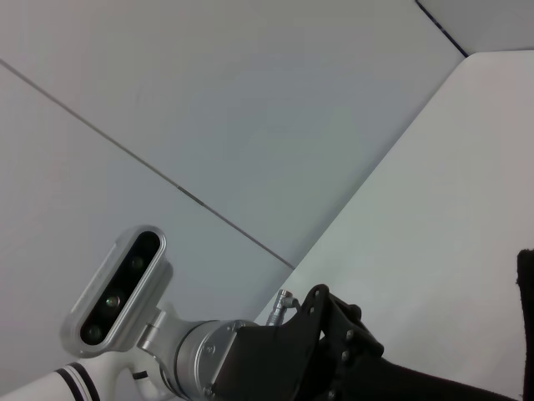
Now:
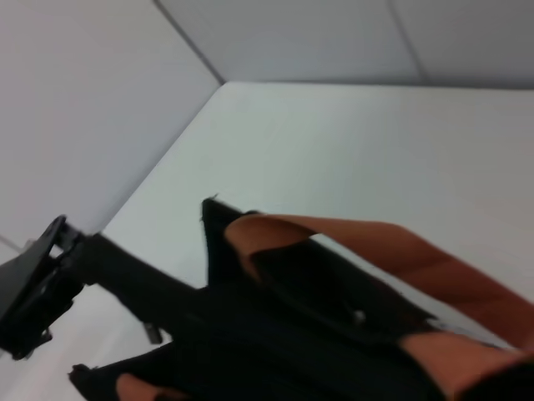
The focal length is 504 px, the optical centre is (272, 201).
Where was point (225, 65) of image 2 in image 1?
[474, 32]
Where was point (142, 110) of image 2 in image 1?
[373, 94]
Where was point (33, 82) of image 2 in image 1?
[267, 74]
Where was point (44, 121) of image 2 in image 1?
[277, 113]
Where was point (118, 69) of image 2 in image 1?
[350, 51]
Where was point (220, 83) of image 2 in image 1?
[464, 55]
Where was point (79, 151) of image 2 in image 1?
[309, 142]
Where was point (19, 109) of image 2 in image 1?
[254, 102]
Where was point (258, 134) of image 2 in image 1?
[520, 115]
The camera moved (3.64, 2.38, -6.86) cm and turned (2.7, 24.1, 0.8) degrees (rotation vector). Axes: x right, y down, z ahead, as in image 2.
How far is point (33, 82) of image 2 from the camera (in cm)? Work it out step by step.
Match in image 1: (267, 74)
Lens distortion: small
Corrected for the turn = (267, 74) rotated by (-2.7, -24.1, -0.8) degrees = (40, 90)
Shift in y = 90 − 82 = 8 px, too small to triangulate
Estimated depth ≈ 67.9 cm
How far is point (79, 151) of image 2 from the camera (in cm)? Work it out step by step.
Match in image 1: (309, 142)
Lens distortion: small
Corrected for the turn = (309, 142) rotated by (-2.7, -24.1, -0.8) degrees = (89, 164)
Shift in y = 164 − 151 = 13 px
Pixels from centre = 164 − 201 = -37 px
Depth = (focal length × move down − pixels from centre × move ahead) / shift = (504 × 2.38 − (-37) × (-6.86)) / 13 = (1199.52 − 253.82) / 13 = 945.7 / 13 = 72.7 cm
